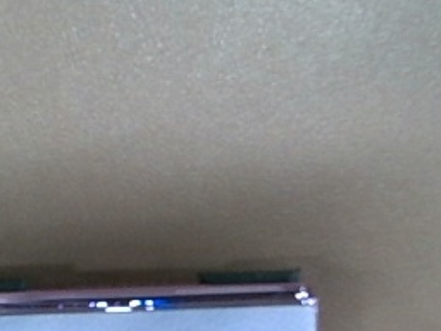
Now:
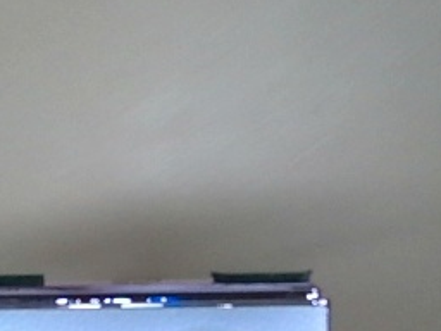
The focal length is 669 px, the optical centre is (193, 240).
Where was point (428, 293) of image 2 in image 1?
out of view
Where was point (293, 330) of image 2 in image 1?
moved
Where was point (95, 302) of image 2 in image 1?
moved
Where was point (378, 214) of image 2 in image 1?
out of view
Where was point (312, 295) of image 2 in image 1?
moved
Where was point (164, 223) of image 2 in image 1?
out of view
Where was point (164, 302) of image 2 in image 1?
moved
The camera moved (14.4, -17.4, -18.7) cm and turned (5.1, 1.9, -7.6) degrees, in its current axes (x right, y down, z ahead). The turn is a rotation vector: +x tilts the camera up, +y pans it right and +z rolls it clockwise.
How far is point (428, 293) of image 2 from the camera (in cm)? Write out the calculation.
In image 1: out of view, so can't triangulate
Depth ≈ 31.4 cm
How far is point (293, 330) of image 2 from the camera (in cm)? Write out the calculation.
In image 1: it moved, so can't triangulate
Depth ≈ 13.0 cm
